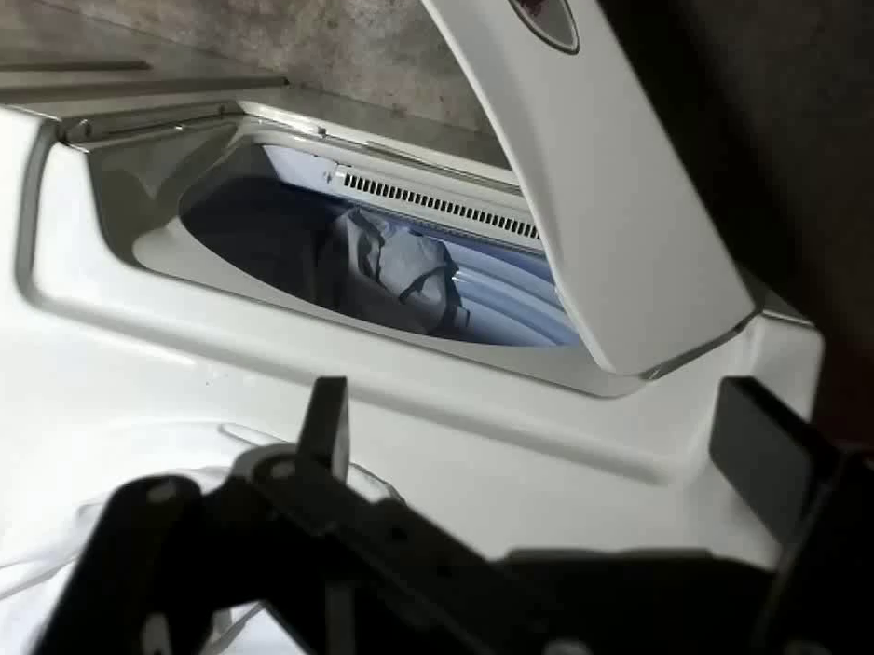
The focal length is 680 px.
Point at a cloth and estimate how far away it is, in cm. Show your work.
Pixel: (385, 266)
Edge pixels: (321, 251), (456, 296)
Span in the image = √((456 - 321)² + (296 - 251)²) = 142 px
True span ≈ 21.8 cm
Depth = focal length · true span / span in the image = 680 · 21.8 / 142 = 104.4 cm
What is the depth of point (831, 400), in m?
1.44
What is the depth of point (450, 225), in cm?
90.9
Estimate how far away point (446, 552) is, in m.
0.09
